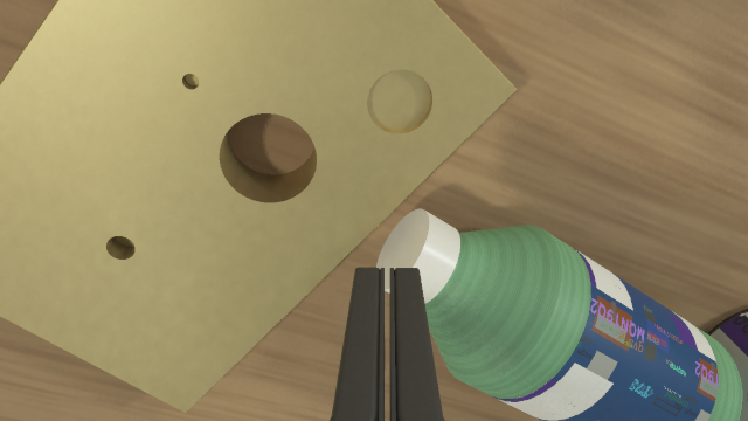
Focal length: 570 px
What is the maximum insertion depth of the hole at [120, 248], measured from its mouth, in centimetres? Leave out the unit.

1

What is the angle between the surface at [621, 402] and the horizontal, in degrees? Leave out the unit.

5

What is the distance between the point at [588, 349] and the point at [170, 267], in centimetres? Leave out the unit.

14

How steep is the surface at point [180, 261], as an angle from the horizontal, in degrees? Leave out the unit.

0

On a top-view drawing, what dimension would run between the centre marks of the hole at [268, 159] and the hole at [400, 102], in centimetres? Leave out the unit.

4

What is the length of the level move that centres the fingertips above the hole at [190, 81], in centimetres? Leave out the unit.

5

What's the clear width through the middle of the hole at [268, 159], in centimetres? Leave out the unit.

3

